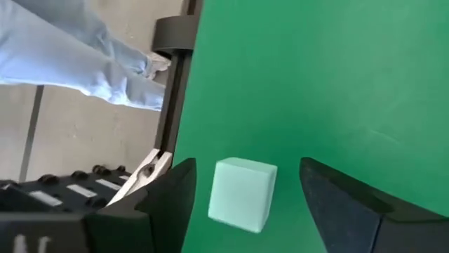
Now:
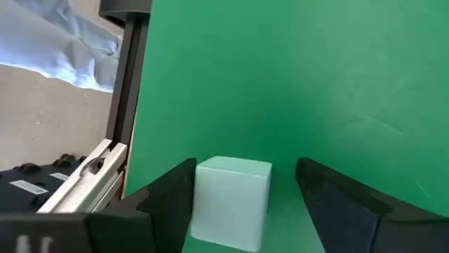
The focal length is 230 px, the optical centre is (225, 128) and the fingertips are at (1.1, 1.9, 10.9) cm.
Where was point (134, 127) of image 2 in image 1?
[177, 139]
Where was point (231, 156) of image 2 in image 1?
[245, 158]
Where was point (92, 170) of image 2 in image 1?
[145, 174]
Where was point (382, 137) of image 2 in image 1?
[383, 147]
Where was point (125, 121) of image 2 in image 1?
[171, 135]
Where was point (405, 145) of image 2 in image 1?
[404, 154]
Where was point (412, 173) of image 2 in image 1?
[411, 179]
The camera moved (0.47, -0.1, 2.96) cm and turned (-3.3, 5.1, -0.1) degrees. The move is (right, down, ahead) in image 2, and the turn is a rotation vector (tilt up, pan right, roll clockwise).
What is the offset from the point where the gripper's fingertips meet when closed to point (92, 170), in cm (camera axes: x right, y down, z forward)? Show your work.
Same point in image 1: (145, 174)
Lens distortion: small
Corrected for the turn = (145, 174) rotated by (3.3, -5.1, 0.1) degrees = (122, 162)
Disparity in x = 122 - 92 = 30 px
Pixels from centre = 122 - 225 = -103 px
Depth = (focal length * move right - pixels from centre * move ahead) / disparity = (230 * 0.47 - (-103) * 2.96) / 30 = (108.1 - (-304.88)) / 30 = 412.98 / 30 = 13.8 cm
Right of the camera = (x - centre x) * depth / focal length = (92 - 225) * 13.8 / 230 = -8.0 cm
Down from the camera = (y - centre y) * depth / focal length = (170 - 128) * 13.8 / 230 = 2.5 cm
Offset = (right, down, depth) - fingertips = (-8.0, 2.5, 13.8) - (1.1, 1.9, 10.9) = (-9.1, 0.6, 2.9) cm
If I closed now, would that point be between the fingertips? no
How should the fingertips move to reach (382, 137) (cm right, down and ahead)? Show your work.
Same point in image 1: (383, 147)
Lens distortion: small
Corrected for the turn = (383, 147) rotated by (3.3, -5.1, 0.1) degrees = (354, 133)
Disparity in x = 354 - 382 = -28 px
Pixels from centre = 354 - 225 = 129 px
Depth = (focal length * move right - pixels from centre * move ahead) / disparity = (230 * 0.47 - 129 * 2.96) / (-28) = (108.1 - 381.84) / (-28) = -273.74 / (-28) = 9.8 cm
Right of the camera = (x - centre x) * depth / focal length = (382 - 225) * 9.8 / 230 = 6.7 cm
Down from the camera = (y - centre y) * depth / focal length = (137 - 128) * 9.8 / 230 = 0.4 cm
Offset = (right, down, depth) - fingertips = (6.7, 0.4, 9.8) - (1.1, 1.9, 10.9) = (5.6, -1.5, -1.1) cm
If I closed now, would that point be between the fingertips? no
